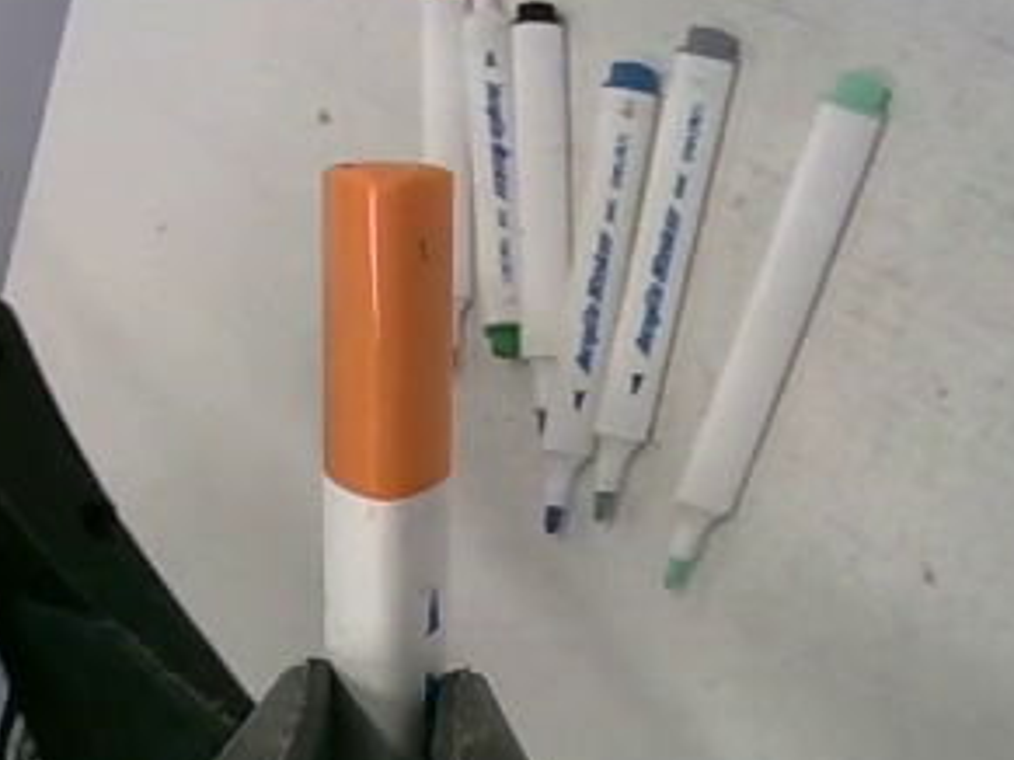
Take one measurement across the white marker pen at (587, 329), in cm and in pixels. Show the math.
Physical span ≈ 11.2 cm
Edge pixels: (551, 532), (636, 62)
Span in the image = sqrt((636 - 551)^2 + (532 - 62)^2) = 478 px
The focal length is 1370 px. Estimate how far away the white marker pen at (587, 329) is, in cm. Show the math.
Depth = focal length * physical span / span in the image = 1370 * 11.2 / 478 = 32.1 cm
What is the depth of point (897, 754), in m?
0.263
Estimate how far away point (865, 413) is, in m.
0.271
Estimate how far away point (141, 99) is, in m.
0.560
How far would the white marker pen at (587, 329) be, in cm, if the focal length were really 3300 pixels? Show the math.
Depth = focal length * physical span / span in the image = 3300 * 11.2 / 478 = 77.3 cm
